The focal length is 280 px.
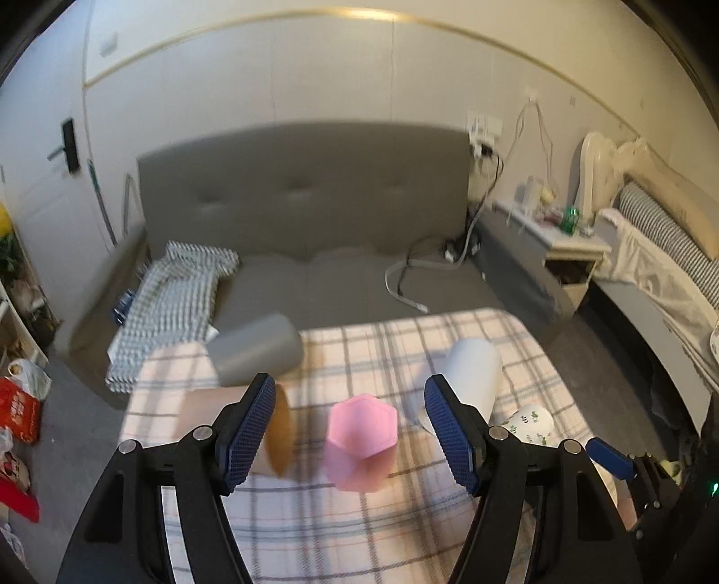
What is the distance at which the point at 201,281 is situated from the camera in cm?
69.8

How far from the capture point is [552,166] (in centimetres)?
92.4

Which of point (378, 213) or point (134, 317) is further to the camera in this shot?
point (378, 213)

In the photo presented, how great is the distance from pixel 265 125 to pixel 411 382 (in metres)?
0.812

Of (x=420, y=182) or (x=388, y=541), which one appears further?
(x=420, y=182)

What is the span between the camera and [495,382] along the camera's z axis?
24.8 centimetres

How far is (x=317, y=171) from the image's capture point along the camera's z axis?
769 mm

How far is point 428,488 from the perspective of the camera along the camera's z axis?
217 millimetres

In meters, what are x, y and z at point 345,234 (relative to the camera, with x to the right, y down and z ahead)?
(-0.013, -0.239, 0.886)

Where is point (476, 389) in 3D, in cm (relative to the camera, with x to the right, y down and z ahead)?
(11.8, 7.6, 22.9)

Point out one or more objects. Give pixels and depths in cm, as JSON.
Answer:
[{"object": "pink hexagonal cup", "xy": [362, 443], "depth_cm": 16.9}, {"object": "plaid tablecloth", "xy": [342, 530], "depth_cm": 18.7}]

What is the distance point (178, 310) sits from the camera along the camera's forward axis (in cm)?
62.7

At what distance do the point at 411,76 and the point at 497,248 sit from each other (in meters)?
0.662

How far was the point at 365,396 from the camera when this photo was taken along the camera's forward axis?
196mm

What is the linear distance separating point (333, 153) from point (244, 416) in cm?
83.2

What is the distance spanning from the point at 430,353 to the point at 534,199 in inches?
40.71

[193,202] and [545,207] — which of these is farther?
[545,207]

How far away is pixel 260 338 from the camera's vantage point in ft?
0.918
